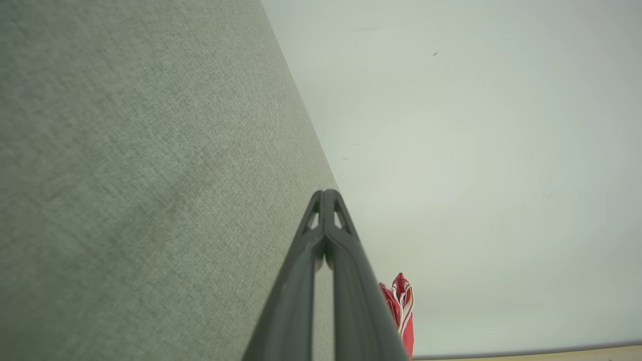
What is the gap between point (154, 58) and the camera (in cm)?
14.6

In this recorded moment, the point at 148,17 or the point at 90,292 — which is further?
the point at 148,17

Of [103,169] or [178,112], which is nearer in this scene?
[103,169]

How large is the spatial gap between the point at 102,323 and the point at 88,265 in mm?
26

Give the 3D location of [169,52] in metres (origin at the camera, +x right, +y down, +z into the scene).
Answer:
(-0.098, -0.080, 0.158)

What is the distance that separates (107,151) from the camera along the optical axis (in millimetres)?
112

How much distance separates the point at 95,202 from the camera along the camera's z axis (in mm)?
105

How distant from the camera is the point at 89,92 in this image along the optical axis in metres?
0.108

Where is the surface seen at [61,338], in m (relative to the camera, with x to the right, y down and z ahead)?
(-0.097, 0.063, 0.085)

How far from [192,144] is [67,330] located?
4.38 inches

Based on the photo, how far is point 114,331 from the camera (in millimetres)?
102

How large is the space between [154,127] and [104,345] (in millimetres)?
108

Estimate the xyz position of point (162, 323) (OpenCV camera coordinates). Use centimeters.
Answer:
(-8.1, 7.7, 12.2)

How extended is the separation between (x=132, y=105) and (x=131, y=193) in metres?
0.048

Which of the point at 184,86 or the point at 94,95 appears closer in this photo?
the point at 94,95

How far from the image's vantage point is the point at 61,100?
0.320ft

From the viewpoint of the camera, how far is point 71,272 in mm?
92

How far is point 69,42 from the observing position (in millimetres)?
102

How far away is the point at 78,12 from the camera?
108 mm
